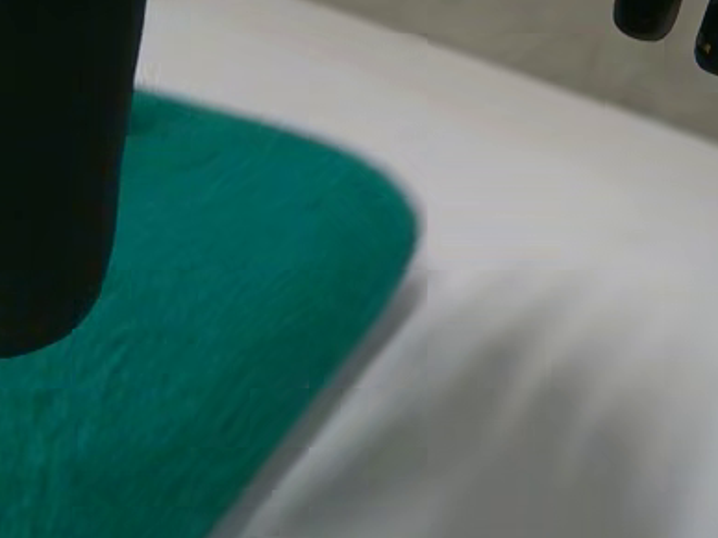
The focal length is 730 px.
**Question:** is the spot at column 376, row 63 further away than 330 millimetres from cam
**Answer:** Yep

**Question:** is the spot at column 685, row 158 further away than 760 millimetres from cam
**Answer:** Nope

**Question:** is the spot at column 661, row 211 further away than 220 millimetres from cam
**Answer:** Yep

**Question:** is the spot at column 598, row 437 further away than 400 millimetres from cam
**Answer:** Nope

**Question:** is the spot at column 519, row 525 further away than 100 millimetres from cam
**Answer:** Yep

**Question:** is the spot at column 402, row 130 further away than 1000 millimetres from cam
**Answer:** Nope

